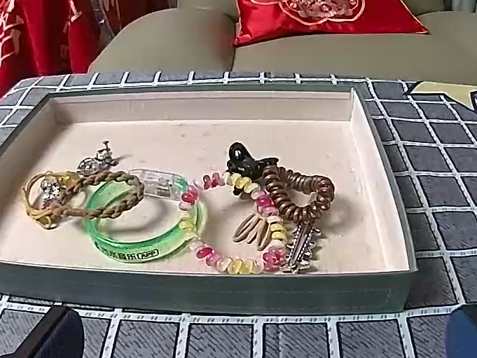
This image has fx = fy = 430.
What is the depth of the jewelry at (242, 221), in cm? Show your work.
Real size ≈ 6.3 cm
Edge pixels: (179, 225), (282, 220)
Size in pixels = √((282 - 179)² + (225 - 220)²) = 103 px
Distance = focal length · real size / size in pixels = 430 · 6.3 / 103 = 26.3 cm
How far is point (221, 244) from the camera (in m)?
0.263
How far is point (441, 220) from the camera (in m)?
0.282
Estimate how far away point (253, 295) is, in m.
0.213
